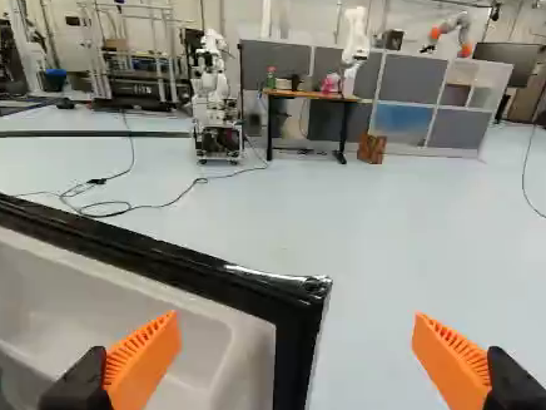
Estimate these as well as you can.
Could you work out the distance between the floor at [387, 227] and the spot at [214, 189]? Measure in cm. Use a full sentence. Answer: In the real scene, the floor at [387, 227] and the spot at [214, 189] are separated by 152.1 cm, point to point.
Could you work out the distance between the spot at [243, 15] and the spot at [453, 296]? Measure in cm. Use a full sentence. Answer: In the real scene, the spot at [243, 15] and the spot at [453, 296] are separated by 785.0 cm, point to point.
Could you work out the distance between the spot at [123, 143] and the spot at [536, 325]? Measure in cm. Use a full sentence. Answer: In the real scene, the spot at [123, 143] and the spot at [536, 325] are separated by 444.6 cm, point to point.
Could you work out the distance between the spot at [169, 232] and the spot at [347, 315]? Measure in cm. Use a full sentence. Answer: In the real scene, the spot at [169, 232] and the spot at [347, 315] are separated by 128.7 cm, point to point.
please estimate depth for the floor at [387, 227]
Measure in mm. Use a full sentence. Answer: The estimated depth of the floor at [387, 227] from the camera is 2219 mm.
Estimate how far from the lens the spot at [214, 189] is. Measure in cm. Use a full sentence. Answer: From where the picture was taken, the spot at [214, 189] is about 277.5 cm away.
